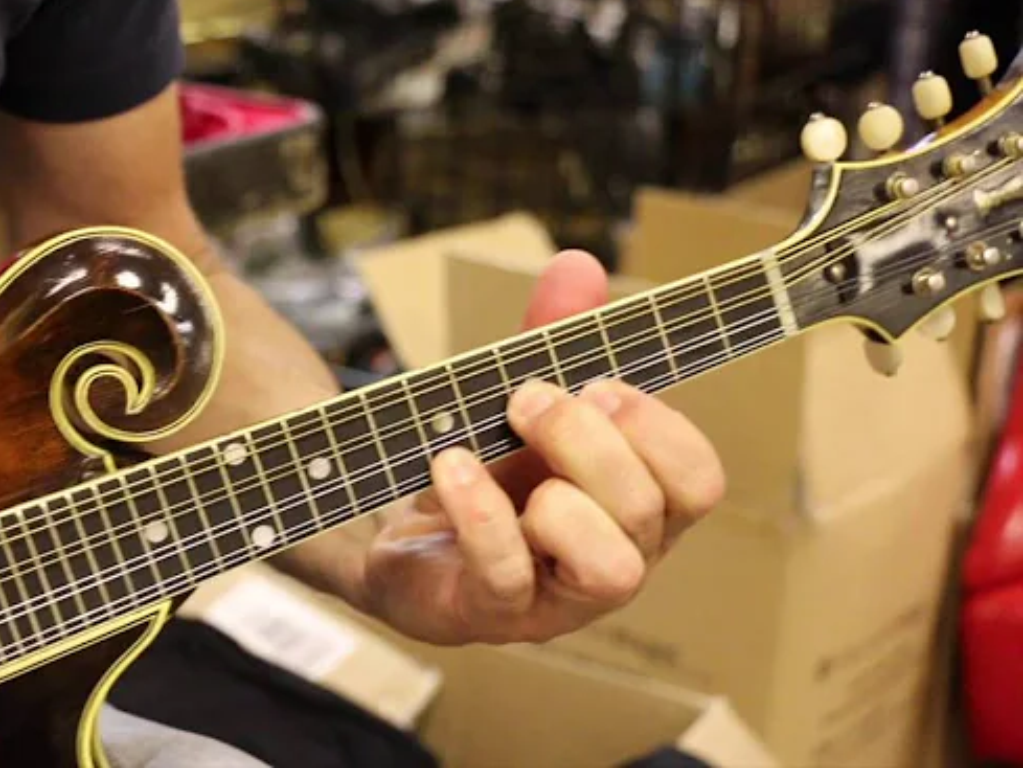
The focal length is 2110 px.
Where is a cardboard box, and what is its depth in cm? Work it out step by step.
Pixel: (785, 515)
Endpoints: (480, 231), (915, 754)
Size in pixels = √((915 - 480)² + (754 - 231)²) = 680 px
Actual size ≈ 29.7 cm
Distance from the camera = focal length · actual size / size in pixels = 2110 · 29.7 / 680 = 92.2 cm
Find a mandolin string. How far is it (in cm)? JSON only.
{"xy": [852, 224], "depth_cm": 62.6}
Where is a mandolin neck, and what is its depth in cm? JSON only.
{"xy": [312, 471], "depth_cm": 61.8}
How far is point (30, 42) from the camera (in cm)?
76.6
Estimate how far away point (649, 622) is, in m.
0.942
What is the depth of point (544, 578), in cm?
63.9
